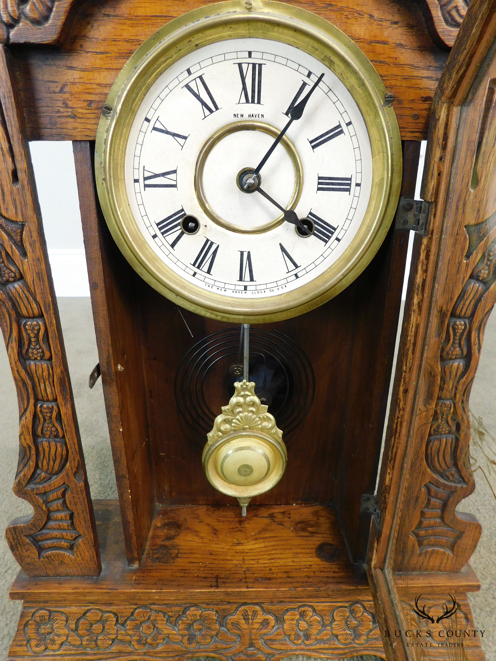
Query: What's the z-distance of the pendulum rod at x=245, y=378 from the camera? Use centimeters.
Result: 43.7 cm
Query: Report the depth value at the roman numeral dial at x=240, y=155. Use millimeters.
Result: 382 mm
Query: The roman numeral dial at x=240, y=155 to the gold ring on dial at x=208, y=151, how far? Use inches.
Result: 0.7 in
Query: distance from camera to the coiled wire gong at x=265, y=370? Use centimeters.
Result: 49.3 cm
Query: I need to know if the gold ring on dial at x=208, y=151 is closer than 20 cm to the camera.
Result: no
